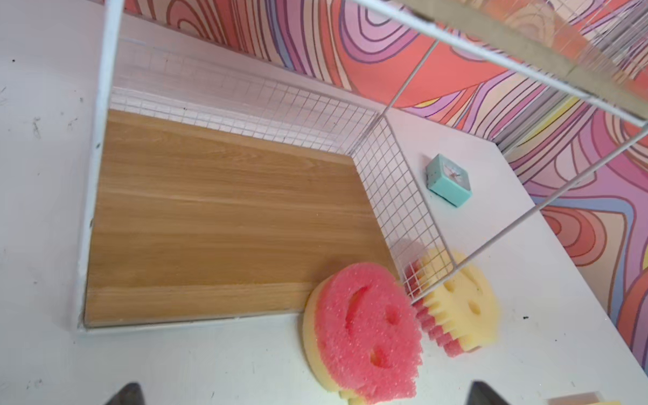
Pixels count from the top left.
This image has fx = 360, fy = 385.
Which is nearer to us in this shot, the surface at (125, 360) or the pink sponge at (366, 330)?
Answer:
The surface at (125, 360)
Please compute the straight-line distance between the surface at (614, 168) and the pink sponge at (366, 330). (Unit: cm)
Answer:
65.5 cm
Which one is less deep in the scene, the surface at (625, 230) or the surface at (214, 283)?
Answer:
The surface at (214, 283)
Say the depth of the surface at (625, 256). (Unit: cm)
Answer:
66.3 cm
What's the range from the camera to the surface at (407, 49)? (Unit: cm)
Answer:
63.1 cm
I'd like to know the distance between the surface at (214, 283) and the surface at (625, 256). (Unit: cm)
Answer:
72.3 cm
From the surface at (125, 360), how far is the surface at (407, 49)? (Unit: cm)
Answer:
59.4 cm
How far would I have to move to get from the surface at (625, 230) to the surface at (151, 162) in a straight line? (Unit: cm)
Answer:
77.3 cm
